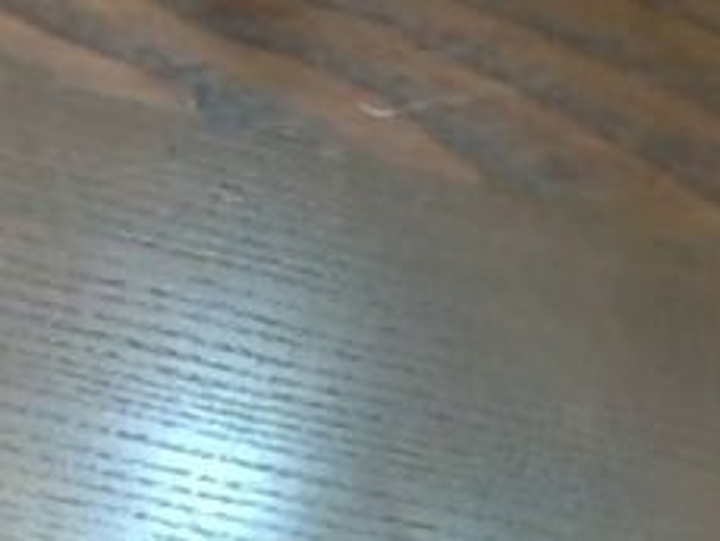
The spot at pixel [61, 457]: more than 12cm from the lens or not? Yes
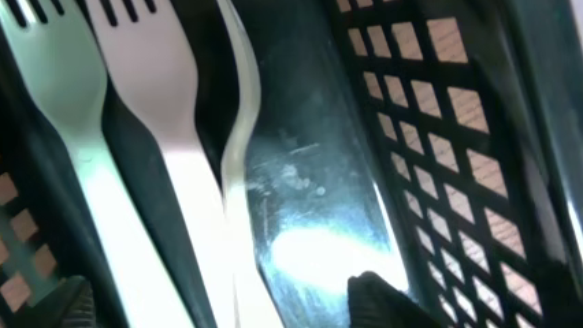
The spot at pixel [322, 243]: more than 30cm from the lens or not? No
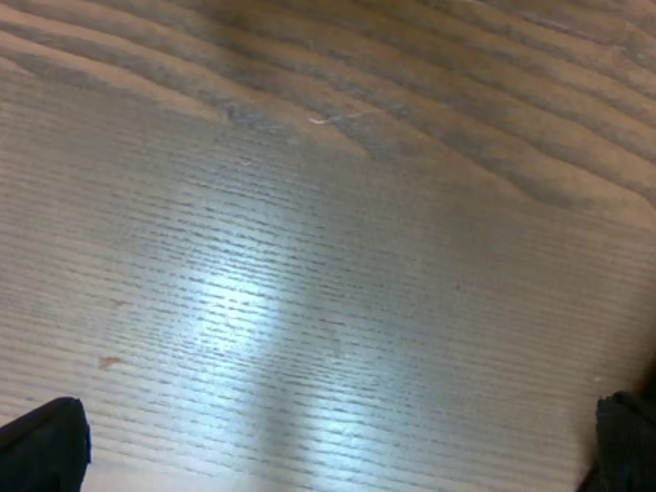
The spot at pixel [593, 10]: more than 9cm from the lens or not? Yes
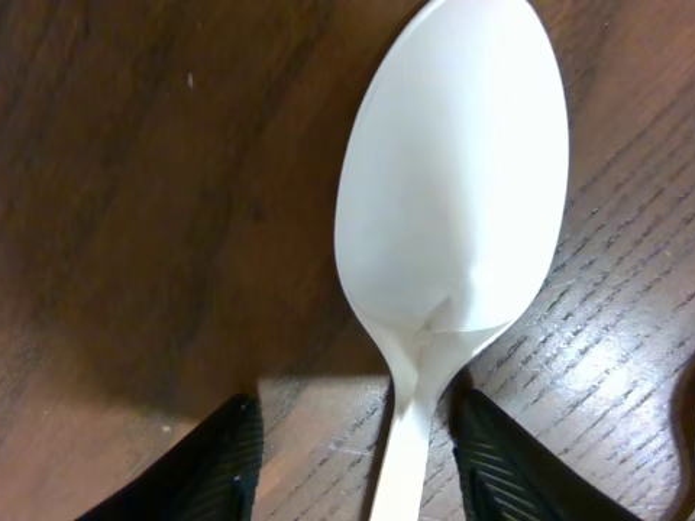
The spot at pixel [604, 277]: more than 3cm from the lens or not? Yes
